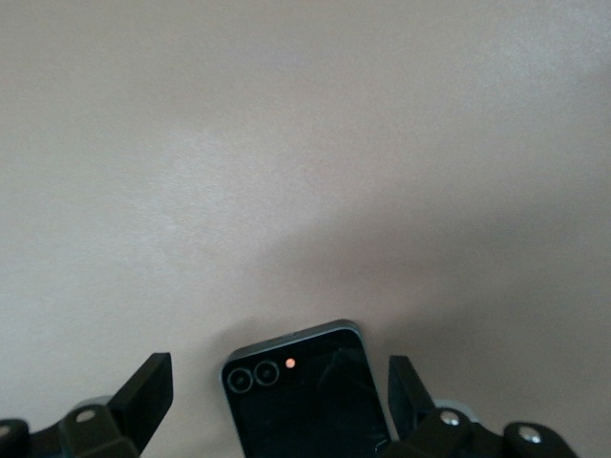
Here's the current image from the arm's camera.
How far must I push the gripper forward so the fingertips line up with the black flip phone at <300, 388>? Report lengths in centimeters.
1.6
